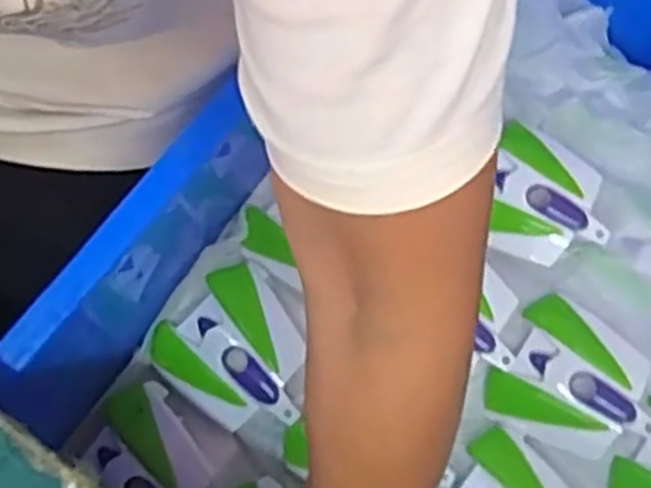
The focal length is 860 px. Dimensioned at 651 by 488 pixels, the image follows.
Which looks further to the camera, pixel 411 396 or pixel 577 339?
pixel 577 339

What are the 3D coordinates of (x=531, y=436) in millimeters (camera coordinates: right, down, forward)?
(136, 126, 574)

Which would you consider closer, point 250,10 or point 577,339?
point 250,10

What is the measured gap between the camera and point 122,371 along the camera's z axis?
0.576 m

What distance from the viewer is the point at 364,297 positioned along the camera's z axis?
299 millimetres

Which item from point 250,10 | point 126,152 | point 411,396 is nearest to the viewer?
point 250,10

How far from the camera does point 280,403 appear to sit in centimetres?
56.8

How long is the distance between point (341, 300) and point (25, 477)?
150mm

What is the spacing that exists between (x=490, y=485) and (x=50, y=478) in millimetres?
307

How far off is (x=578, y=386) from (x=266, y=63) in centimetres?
40.2

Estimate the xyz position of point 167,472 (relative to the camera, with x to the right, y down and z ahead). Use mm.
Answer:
(-100, 144, 551)

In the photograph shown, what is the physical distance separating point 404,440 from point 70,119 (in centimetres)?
27.0

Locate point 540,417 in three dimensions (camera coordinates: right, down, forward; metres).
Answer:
(0.142, 0.114, 0.576)

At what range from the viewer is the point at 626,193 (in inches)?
24.69

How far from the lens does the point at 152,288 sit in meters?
0.590

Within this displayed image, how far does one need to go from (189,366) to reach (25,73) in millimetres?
236

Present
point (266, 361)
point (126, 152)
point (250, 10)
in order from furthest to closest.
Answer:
1. point (266, 361)
2. point (126, 152)
3. point (250, 10)

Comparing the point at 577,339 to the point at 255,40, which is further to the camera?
the point at 577,339

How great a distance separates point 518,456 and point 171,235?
0.899 feet

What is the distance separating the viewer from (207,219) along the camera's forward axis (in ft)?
1.970

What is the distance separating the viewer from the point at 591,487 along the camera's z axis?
582 millimetres

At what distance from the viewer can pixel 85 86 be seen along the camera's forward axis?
17.27 inches

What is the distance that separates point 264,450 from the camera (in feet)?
1.916
